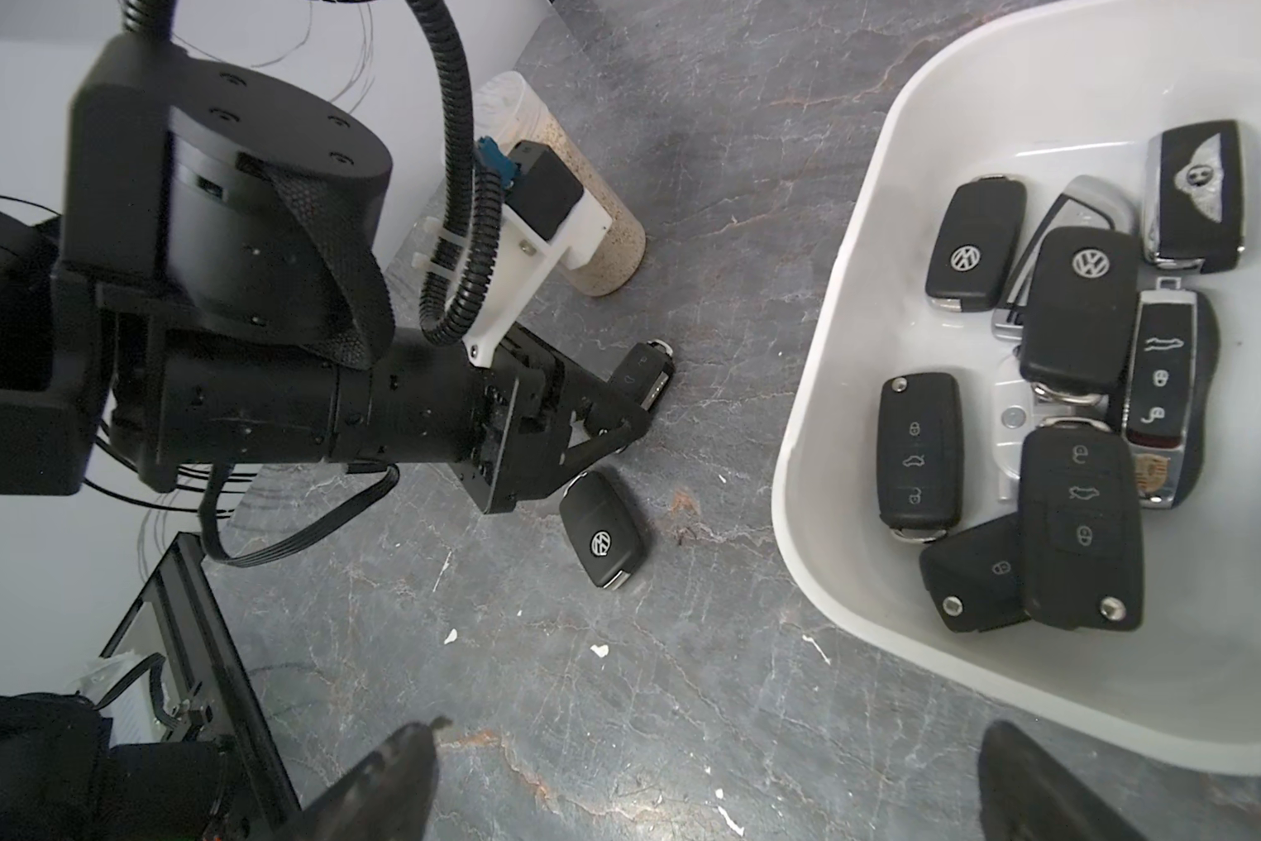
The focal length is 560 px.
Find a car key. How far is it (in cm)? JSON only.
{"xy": [1080, 571], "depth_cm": 17.9}
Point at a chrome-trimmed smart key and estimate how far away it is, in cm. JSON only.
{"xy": [1163, 398], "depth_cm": 19.5}
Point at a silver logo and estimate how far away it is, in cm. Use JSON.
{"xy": [1201, 178], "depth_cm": 21.5}
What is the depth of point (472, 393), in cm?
24.3
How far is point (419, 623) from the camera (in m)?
0.362
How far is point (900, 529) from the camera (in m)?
0.234
